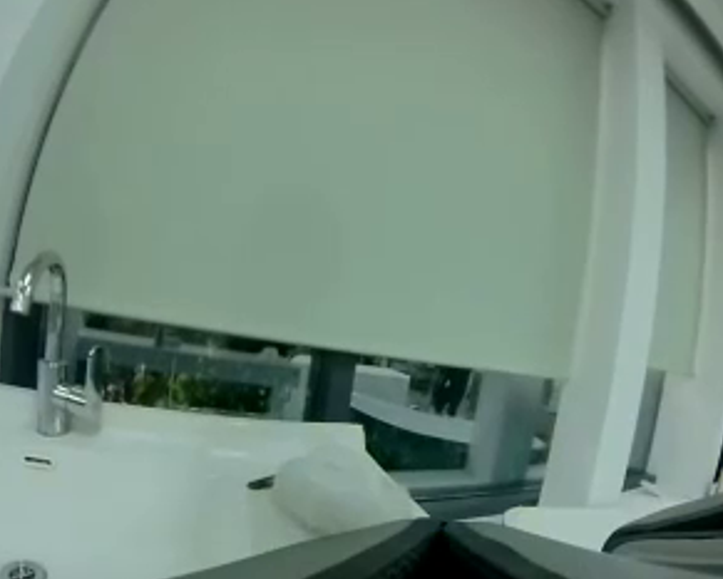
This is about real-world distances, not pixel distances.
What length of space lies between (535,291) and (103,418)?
1117mm

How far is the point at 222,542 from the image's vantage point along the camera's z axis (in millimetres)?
353

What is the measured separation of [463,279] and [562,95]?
809 mm

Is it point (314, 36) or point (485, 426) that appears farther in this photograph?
point (485, 426)

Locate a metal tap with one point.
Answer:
(53,391)

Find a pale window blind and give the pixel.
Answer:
[329,127]

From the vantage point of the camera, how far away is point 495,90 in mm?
1048

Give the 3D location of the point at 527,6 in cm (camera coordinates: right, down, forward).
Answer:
(54.5, -104.4, 111.3)

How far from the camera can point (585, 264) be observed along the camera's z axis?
3.807ft

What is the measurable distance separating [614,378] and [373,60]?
3.850ft

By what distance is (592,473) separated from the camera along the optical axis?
96.1 centimetres

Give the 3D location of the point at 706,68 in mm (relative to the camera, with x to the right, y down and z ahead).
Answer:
(1721, -1252, 1334)

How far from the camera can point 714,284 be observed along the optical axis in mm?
1453

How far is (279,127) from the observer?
846mm

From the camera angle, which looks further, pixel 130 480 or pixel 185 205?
pixel 185 205

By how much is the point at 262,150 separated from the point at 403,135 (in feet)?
1.167

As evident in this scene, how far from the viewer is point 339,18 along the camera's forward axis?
2.929ft

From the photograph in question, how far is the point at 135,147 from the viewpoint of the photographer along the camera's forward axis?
0.748m
